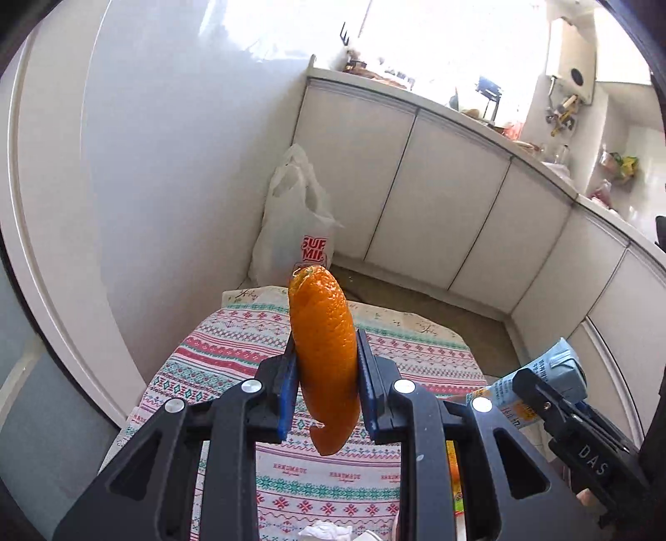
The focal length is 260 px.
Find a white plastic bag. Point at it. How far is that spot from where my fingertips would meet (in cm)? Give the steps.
Where the fingertips would meet: pixel (328, 342), depth ≈ 13.1 cm
White plastic bag: pixel (299, 224), depth ≈ 79.7 cm
Ahead = object depth − fingertip depth = 79.7 − 13.1 = 66.6 cm
Right of the fingertips ≈ -9.2 cm
Down from the fingertips ≈ -19.6 cm
Straight-line distance = √(ahead² + right² + down²) = √(66.6² + (-9.2)² + (-19.6)²) = 70.0 cm
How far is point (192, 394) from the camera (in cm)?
29.0
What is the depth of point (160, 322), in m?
0.45
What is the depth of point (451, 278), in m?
1.03
